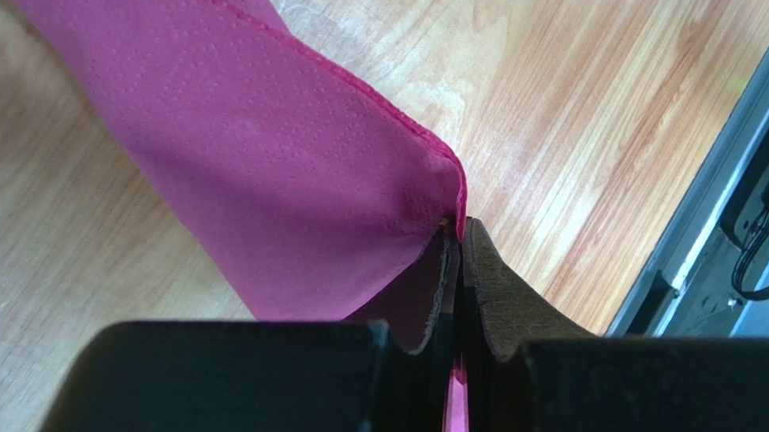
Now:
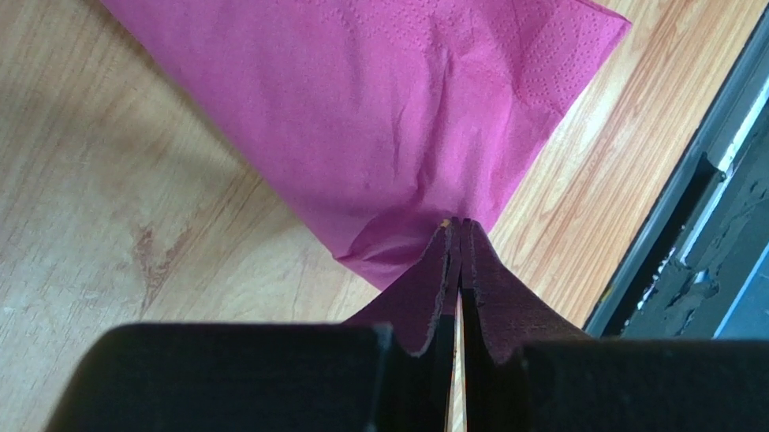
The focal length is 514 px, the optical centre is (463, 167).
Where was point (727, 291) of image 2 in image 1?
hidden
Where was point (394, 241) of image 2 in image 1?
hidden
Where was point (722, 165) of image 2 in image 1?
[676, 283]
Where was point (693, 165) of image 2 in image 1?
[649, 281]
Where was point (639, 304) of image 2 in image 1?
hidden
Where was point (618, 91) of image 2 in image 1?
[581, 222]
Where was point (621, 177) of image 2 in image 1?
[582, 298]
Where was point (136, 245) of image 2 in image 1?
hidden
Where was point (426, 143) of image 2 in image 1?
hidden
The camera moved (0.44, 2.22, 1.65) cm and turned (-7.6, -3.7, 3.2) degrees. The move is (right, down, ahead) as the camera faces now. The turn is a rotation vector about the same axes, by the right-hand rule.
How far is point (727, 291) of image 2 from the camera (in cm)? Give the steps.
Same point in image 1: hidden, so can't triangulate
Depth by eye ≈ 34.8 cm
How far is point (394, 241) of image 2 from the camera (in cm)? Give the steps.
Same point in image 1: hidden, so can't triangulate
Depth by eye ≈ 14.7 cm
